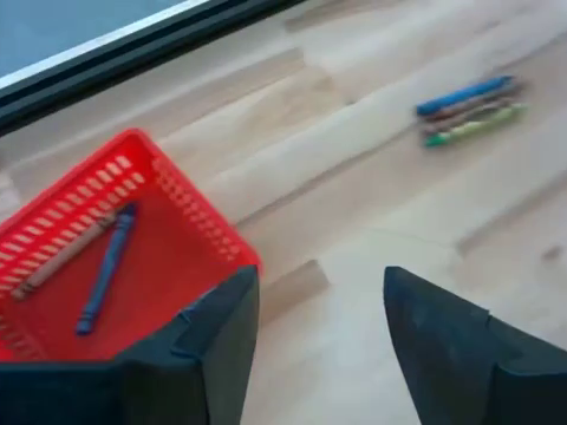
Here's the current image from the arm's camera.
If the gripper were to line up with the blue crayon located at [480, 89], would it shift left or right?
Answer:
right
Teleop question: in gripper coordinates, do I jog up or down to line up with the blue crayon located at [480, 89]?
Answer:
up
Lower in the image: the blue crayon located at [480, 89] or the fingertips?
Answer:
the fingertips
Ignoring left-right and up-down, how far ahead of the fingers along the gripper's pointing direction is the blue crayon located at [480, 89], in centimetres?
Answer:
23.0
